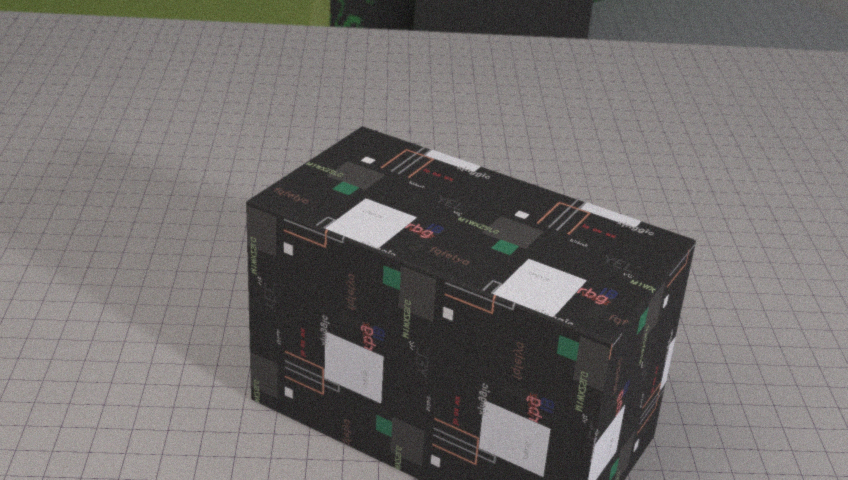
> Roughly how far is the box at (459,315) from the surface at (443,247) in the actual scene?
About 2 cm, straight-line.
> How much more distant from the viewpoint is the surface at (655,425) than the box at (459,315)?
Around 6 cm, I think.
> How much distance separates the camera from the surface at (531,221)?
Close to 37 cm.
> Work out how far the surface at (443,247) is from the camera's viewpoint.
36 cm from the camera.
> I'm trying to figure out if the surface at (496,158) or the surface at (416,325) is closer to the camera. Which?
I'd say the surface at (416,325).
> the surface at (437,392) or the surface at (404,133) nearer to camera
The surface at (437,392).
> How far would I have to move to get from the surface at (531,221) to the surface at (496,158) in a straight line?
Close to 21 cm.
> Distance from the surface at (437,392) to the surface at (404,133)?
roughly 25 cm
